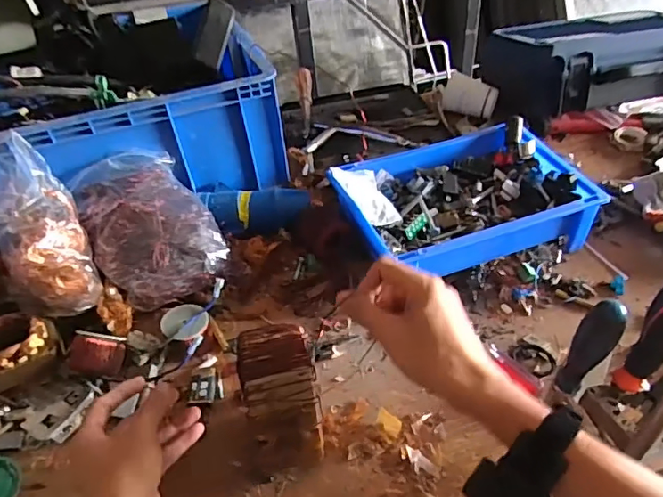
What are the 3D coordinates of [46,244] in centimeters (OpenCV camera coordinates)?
(-30.9, 0.0, 60.2)

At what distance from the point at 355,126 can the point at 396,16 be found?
1.926ft

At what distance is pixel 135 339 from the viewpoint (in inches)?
24.25

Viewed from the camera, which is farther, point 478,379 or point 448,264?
point 448,264

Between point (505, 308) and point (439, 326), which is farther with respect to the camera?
point (505, 308)

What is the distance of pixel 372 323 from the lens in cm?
40.3

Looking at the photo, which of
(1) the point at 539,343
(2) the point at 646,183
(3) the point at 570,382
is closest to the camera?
(3) the point at 570,382

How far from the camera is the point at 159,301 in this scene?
0.635 metres

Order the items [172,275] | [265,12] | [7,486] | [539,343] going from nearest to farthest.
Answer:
1. [7,486]
2. [539,343]
3. [172,275]
4. [265,12]

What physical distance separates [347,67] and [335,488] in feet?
3.618

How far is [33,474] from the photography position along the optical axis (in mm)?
526

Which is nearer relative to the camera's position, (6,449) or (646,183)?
(6,449)

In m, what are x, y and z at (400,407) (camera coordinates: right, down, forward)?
(0.076, 0.174, 0.545)

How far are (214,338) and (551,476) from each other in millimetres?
425

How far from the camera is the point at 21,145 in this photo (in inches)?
24.95

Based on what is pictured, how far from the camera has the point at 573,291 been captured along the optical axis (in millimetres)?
634

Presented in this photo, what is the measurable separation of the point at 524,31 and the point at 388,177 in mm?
436

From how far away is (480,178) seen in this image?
29.15 inches

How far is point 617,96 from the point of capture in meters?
0.882

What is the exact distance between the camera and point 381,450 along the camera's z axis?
506 millimetres

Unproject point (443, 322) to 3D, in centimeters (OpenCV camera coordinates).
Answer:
(8.2, 5.5, 37.1)

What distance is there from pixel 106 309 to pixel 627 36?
873 mm

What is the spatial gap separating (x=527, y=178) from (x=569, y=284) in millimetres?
168
